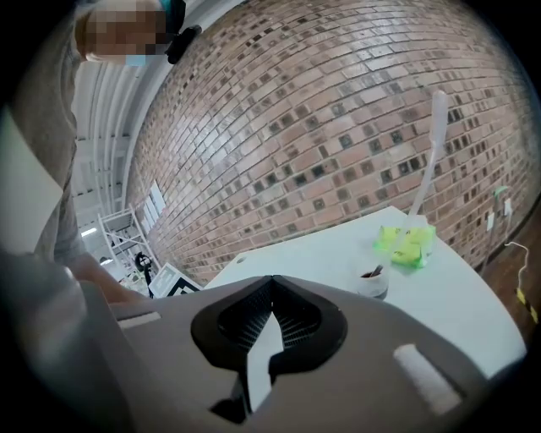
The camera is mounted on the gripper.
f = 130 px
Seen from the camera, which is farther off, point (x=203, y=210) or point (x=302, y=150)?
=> point (x=203, y=210)
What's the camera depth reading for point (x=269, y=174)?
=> approx. 54 centimeters
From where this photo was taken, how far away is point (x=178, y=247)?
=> approx. 109 centimeters
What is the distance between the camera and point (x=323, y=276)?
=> approx. 27 centimeters
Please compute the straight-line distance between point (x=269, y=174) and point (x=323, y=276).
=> approx. 43 centimeters
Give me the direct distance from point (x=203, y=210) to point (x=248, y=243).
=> approx. 37 centimeters
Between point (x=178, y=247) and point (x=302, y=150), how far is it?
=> approx. 136 centimeters
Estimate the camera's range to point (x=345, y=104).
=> approx. 34 centimeters
